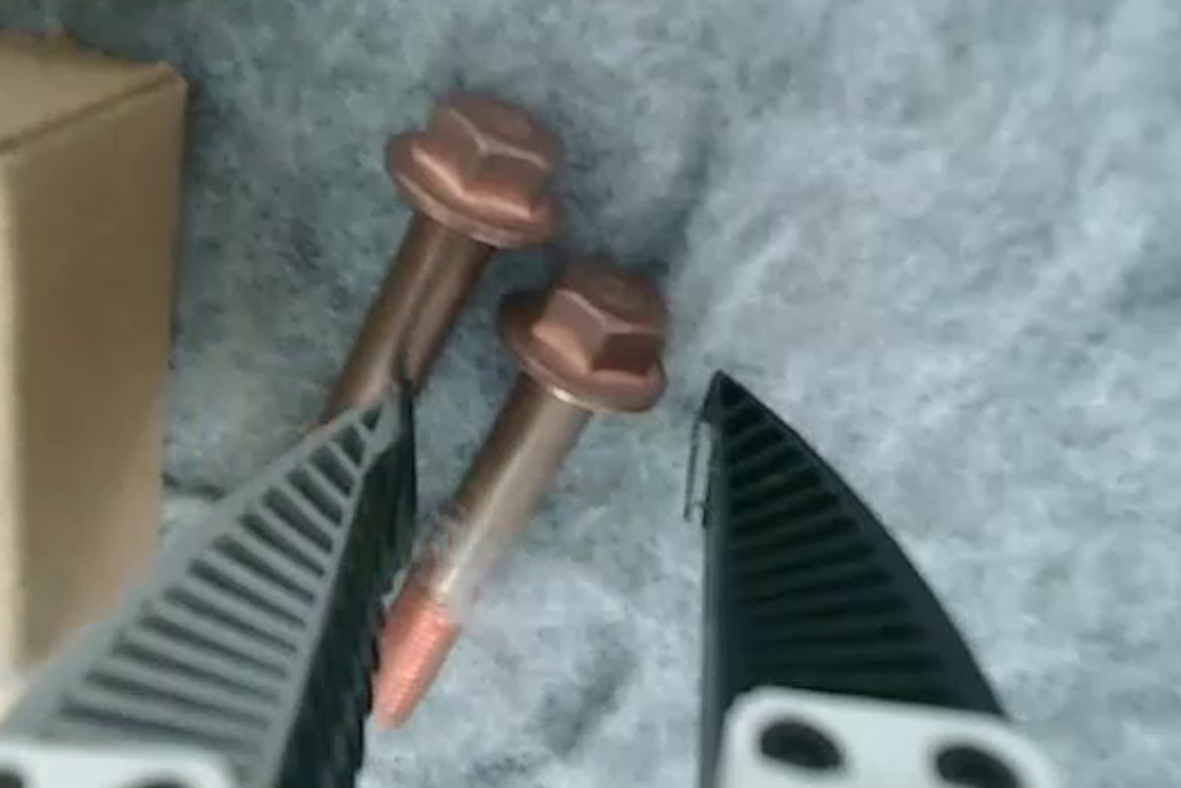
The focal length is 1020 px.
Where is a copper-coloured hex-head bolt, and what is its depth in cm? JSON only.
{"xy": [471, 173], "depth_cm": 12.1}
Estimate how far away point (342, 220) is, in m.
0.14
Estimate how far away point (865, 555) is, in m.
0.10
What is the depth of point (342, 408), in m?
0.14
